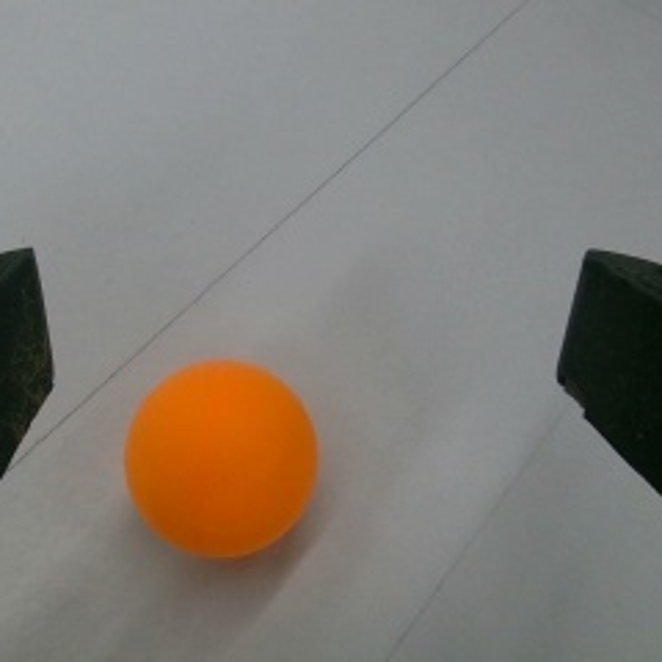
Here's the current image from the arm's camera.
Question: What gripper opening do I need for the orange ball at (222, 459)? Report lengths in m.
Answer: 0.038 meters.

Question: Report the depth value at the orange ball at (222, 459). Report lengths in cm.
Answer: 11.0 centimeters.

